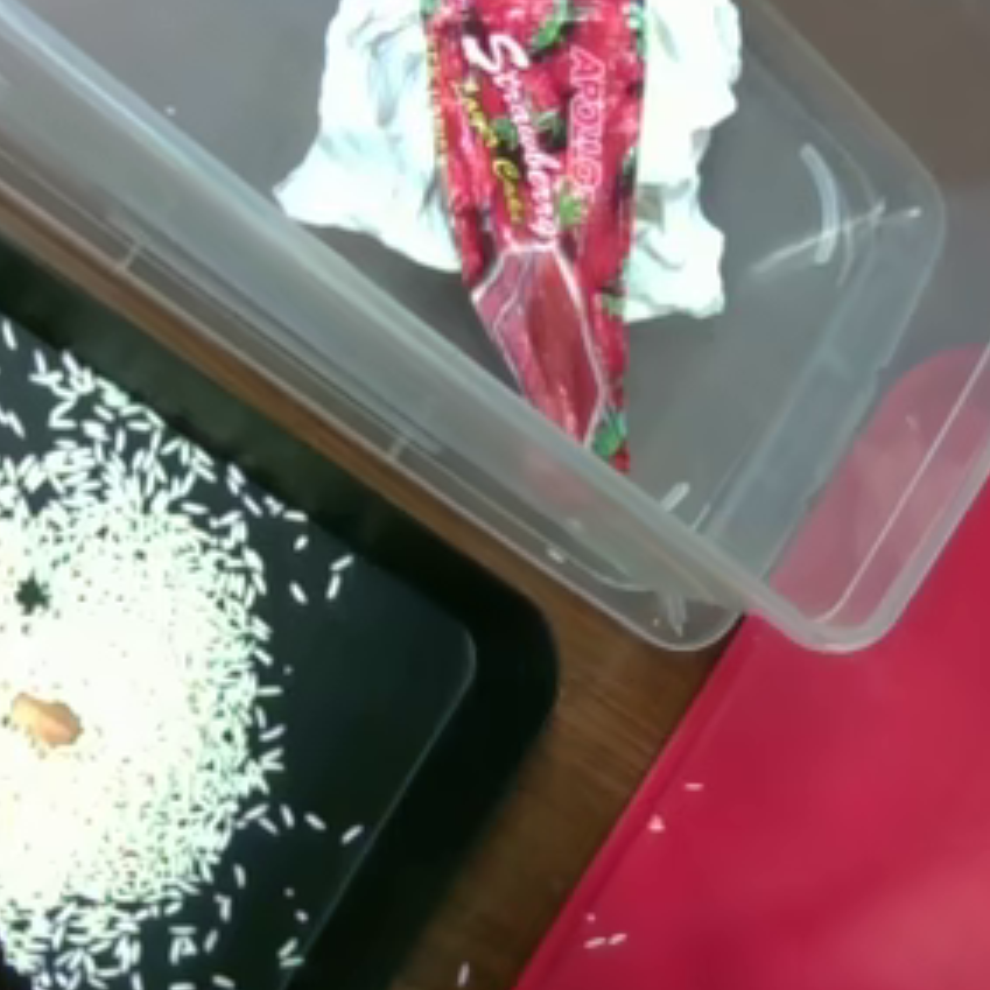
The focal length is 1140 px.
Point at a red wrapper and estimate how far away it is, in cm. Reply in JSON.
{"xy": [529, 36], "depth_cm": 28.6}
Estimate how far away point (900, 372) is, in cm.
35.2
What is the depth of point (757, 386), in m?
0.365
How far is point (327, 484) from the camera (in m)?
0.297
